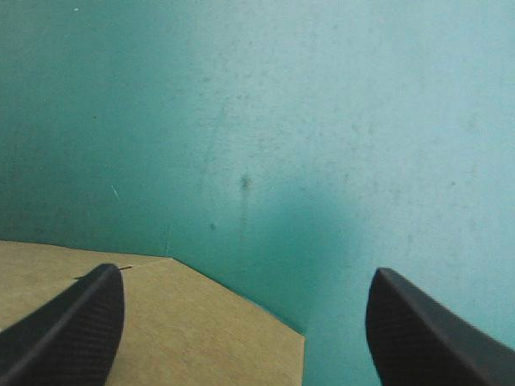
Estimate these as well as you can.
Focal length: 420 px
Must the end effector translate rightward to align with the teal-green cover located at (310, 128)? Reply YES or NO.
YES.

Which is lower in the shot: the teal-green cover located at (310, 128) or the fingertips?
The fingertips.

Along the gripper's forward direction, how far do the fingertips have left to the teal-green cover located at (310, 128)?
About 18.2 centimetres.

